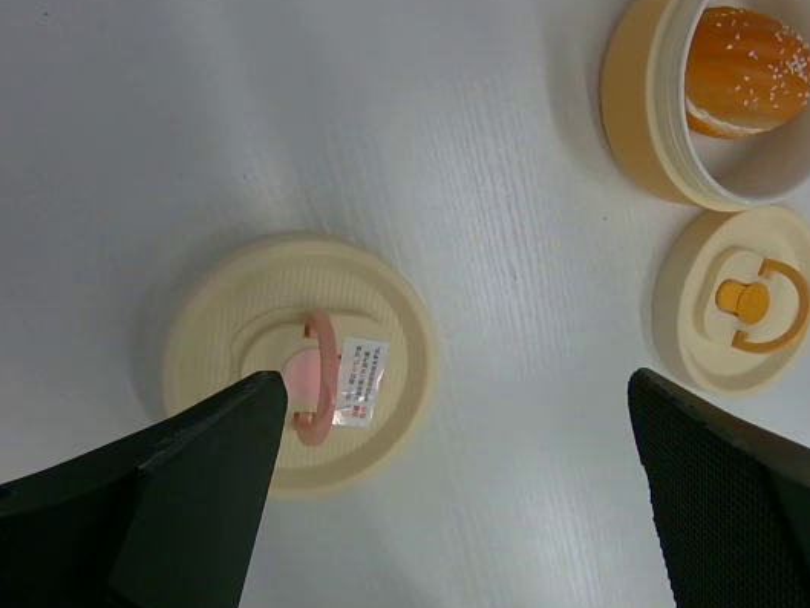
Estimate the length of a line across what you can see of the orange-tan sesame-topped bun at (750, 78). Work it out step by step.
Real size ~ 5.2 cm
Edges: (741, 136), (761, 14)
Apparent size = sqrt((761 - 741)**2 + (136 - 14)**2) = 124 px
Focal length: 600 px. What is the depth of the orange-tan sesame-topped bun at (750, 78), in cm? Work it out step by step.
Distance = focal length * real size / apparent size = 600 * 5.2 / 124 = 25.2 cm
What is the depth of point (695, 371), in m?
0.338
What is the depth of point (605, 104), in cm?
28.7
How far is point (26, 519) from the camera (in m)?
0.062
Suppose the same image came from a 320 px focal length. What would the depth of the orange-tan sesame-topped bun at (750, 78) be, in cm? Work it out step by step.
Distance = focal length * real size / apparent size = 320 * 5.2 / 124 = 13.4 cm
